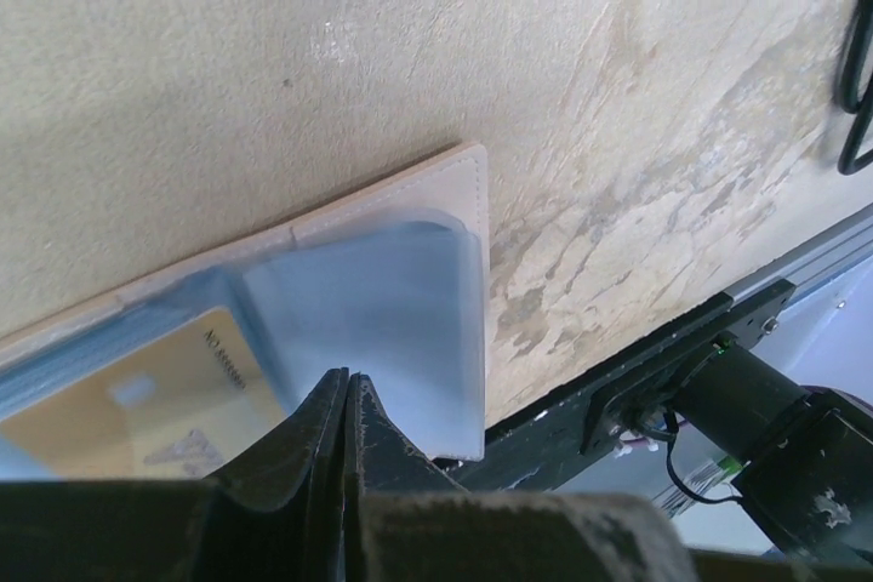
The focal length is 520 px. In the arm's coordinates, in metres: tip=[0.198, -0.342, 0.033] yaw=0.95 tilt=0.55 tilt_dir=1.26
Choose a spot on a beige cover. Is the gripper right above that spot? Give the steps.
Beige cover: pixel (438, 188)
Where the gripper would land: (324, 347)
Offset right in the image: about 0.041 m
Offset up in the image: about 0.041 m
Image right, in the arm's axes = (cos(yaw), sin(yaw)) = (cos(0.95), sin(0.95)) = (0.582, 0.813)
Image up, in the arm's axes = (-sin(yaw), cos(yaw)) = (-0.813, 0.582)
Move = offset right * image right + offset up * image up = 0.041 * (0.582, 0.813) + 0.041 * (-0.813, 0.582) = (-0.009, 0.057) m
Goal = tip + move = (0.198, -0.342) + (-0.009, 0.057) = (0.189, -0.285) m
Distance to move = sqrt((-0.009)^2 + 0.057^2) = 0.058 m
Lined up (within 0.02 m)? 0.058 >= 0.02, so no
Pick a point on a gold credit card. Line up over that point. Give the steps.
Gold credit card: pixel (163, 415)
Where the gripper would land: (324, 347)
Offset right in the image: about -0.048 m
Offset up in the image: about 0.002 m
Image right, in the arm's axes = (cos(yaw), sin(yaw)) = (cos(0.95), sin(0.95)) = (0.582, 0.813)
Image up, in the arm's axes = (-sin(yaw), cos(yaw)) = (-0.813, 0.582)
Move = offset right * image right + offset up * image up = -0.048 * (0.582, 0.813) + 0.002 * (-0.813, 0.582) = (-0.030, -0.038) m
Goal = tip + move = (0.198, -0.342) + (-0.030, -0.038) = (0.168, -0.380) m
Distance to move = sqrt((-0.030)^2 + (-0.038)^2) = 0.048 m
Lined up to begin with (within 0.02 m)? 0.048 >= 0.02, so no
